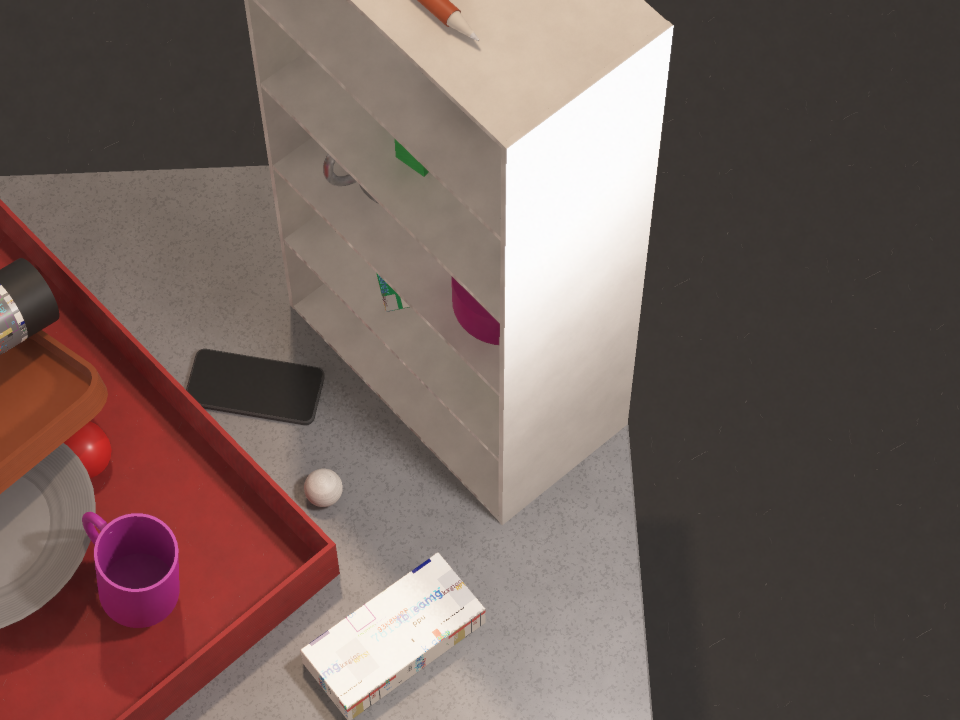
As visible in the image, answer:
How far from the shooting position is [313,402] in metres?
2.51

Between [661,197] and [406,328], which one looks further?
[661,197]

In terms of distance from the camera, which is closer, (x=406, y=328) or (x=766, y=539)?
(x=406, y=328)

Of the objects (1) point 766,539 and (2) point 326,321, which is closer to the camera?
(2) point 326,321

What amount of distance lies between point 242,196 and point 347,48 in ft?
2.04

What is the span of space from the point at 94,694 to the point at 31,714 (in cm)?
6.4

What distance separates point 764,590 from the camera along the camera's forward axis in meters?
3.31

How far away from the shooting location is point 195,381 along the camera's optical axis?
2525 millimetres

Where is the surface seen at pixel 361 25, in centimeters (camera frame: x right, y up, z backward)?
(-10.3, 29.0, -205.7)

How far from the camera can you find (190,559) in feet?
7.99

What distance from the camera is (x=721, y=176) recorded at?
3637 millimetres

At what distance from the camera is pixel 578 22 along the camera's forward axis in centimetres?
188.6

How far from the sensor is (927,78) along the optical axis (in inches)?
146.50

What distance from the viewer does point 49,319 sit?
8.114 ft

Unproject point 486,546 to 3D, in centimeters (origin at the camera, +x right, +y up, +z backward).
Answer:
(0.7, -19.2, -244.3)

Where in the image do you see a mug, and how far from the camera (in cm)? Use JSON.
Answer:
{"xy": [135, 567], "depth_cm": 238.9}

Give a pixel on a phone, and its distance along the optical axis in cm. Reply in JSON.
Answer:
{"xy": [256, 386], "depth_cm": 252.2}

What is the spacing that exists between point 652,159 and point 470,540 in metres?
0.56

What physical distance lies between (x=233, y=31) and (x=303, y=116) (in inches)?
64.20
